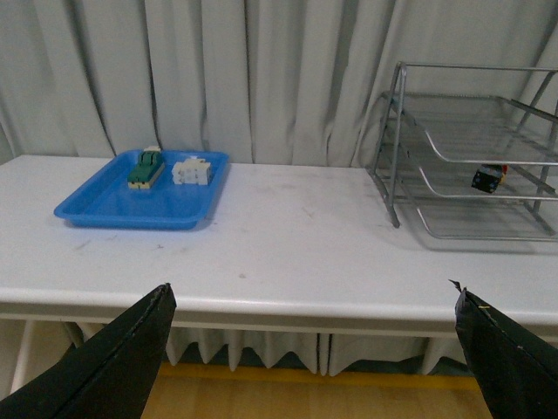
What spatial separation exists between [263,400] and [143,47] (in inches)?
40.60

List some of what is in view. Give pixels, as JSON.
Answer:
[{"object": "rack", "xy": [471, 167]}]

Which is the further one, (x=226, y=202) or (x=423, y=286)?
(x=226, y=202)

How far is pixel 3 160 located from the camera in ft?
2.718

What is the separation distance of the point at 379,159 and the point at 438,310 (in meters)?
0.432

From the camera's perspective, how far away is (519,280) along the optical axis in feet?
1.689

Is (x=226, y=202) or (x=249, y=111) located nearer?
(x=226, y=202)

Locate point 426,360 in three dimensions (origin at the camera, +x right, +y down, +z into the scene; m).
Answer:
(0.503, 0.494, 1.176)

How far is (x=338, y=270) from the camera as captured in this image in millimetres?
516

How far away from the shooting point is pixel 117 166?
776 millimetres

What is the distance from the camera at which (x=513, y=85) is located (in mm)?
670

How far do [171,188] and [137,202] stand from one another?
7.7cm

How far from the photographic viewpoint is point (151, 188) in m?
0.724

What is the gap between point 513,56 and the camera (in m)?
0.687

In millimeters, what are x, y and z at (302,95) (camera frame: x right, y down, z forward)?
(49, -252, 735)

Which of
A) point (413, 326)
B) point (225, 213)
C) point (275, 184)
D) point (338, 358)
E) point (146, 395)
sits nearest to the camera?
point (146, 395)

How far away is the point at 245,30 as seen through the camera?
680 mm

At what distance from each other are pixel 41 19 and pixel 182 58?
0.273 m
